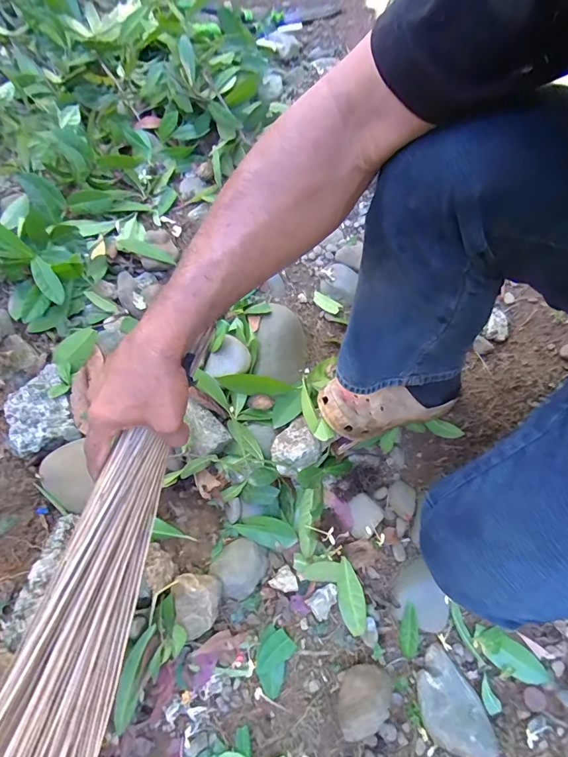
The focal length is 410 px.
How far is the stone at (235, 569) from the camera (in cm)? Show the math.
Edges: (264, 548), (223, 596)
True span: about 8.2 cm
Apparent span = sqrt((264 - 223)^2 + (596 - 548)^2) = 63 px
Distance from the camera = focal length * true span / apparent span = 410 * 8.2 / 63 = 53.4 cm
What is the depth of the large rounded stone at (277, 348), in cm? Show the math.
Edges: (284, 305), (280, 380)
True span: about 12.5 cm
Apparent span = sqrt((284 - 280)^2 + (380 - 305)^2) = 75 px
Distance from the camera = focal length * true span / apparent span = 410 * 12.5 / 75 = 68.3 cm
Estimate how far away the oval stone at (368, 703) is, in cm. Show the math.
Edges: (363, 663), (363, 739)
True span: about 9.1 cm
Apparent span = 739 - 663 = 76 px
Distance from the camera = focal length * true span / apparent span = 410 * 9.1 / 76 = 49.1 cm
